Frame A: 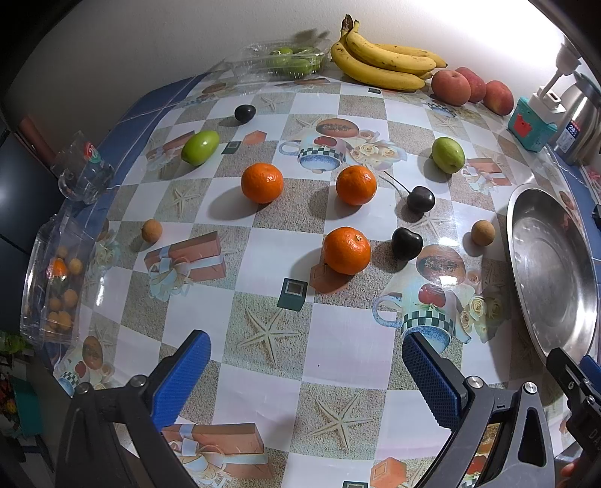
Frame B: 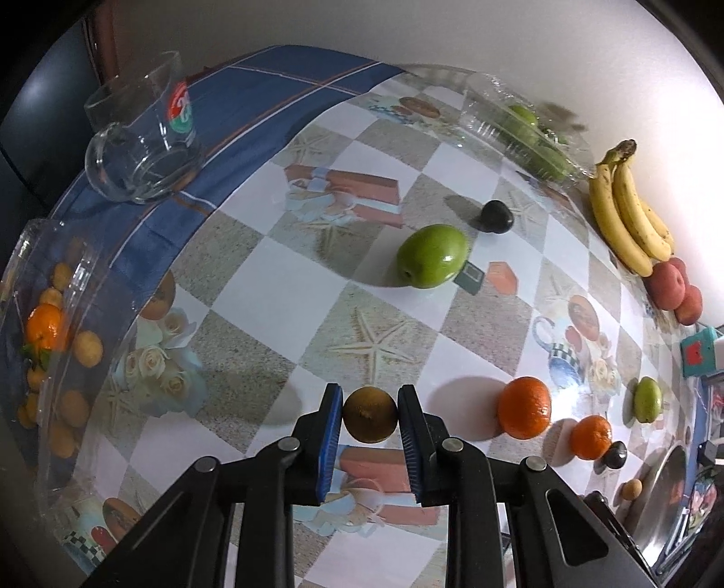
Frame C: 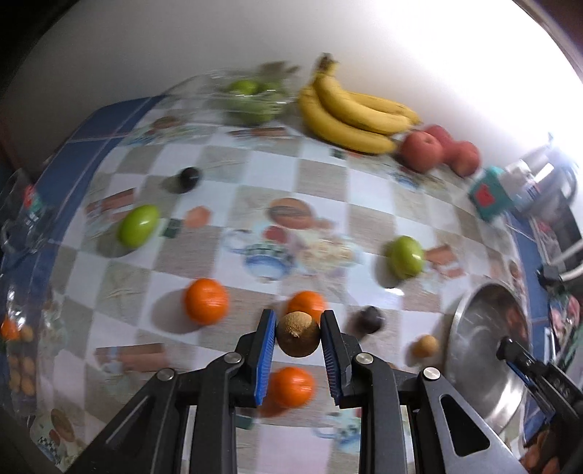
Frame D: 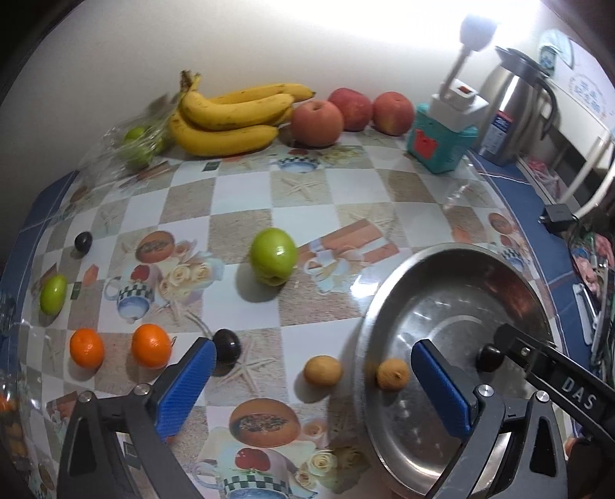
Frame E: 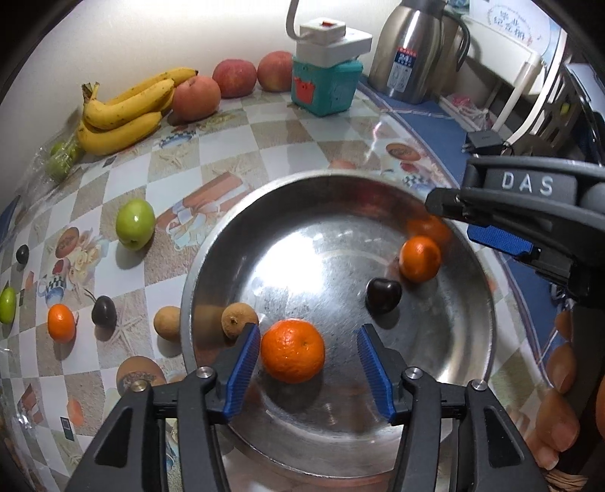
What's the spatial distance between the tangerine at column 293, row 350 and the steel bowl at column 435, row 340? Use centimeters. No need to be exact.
12
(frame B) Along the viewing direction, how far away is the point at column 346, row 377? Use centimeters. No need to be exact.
16
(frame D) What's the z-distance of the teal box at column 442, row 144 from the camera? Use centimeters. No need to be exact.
25
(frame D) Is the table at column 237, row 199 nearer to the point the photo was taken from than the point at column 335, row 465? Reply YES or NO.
NO.
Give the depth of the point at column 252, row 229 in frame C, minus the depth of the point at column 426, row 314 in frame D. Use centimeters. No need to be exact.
4
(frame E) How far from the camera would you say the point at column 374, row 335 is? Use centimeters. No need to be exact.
10
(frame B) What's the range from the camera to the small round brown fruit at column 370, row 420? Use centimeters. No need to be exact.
11
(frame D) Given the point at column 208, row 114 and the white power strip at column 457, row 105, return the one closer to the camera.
white power strip at column 457, row 105
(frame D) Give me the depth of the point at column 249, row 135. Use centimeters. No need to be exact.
27
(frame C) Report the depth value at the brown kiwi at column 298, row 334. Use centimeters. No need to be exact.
11
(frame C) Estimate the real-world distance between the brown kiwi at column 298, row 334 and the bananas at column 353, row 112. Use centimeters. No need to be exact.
31
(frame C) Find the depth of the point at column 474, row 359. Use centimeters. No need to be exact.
21
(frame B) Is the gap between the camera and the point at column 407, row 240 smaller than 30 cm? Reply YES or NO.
YES.
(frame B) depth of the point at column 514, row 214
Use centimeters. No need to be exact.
22
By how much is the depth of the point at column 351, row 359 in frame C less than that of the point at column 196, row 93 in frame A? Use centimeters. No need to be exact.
26
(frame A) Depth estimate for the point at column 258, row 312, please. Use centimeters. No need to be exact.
18
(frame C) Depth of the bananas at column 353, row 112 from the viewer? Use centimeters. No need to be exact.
27
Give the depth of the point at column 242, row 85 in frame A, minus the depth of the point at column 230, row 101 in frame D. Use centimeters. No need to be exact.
6
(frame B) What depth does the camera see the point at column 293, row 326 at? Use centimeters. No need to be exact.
16
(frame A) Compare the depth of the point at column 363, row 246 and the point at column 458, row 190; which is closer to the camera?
point at column 363, row 246
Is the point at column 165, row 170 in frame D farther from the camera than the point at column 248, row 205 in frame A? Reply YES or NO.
YES.
